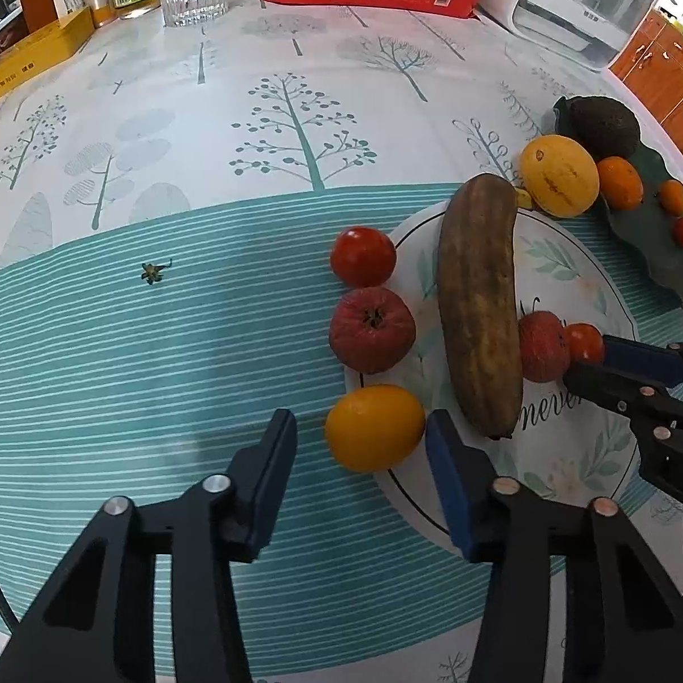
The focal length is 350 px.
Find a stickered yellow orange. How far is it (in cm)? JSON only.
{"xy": [375, 426], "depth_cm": 11.2}
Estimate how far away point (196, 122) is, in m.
0.178
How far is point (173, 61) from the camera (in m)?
0.201
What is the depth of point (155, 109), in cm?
17.8
